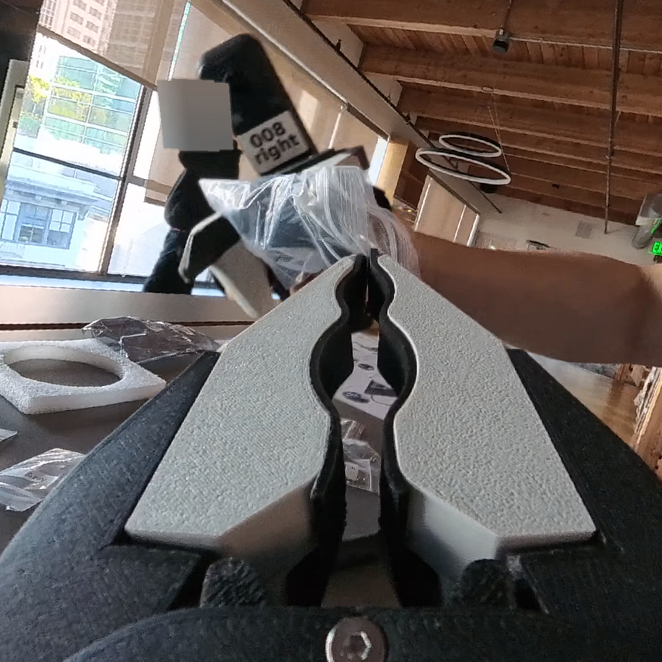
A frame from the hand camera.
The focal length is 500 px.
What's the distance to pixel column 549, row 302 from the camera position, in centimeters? Close to 37 centimeters.
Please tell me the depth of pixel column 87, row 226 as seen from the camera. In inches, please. Estimated at 158 inches.
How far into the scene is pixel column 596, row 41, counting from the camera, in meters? Roughly 3.37 meters.
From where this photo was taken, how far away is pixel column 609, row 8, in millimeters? Estimated at 3304 millimeters.
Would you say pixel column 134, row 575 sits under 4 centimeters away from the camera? Nope.
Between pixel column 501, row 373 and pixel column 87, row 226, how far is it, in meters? My estimate is 4.43 meters.
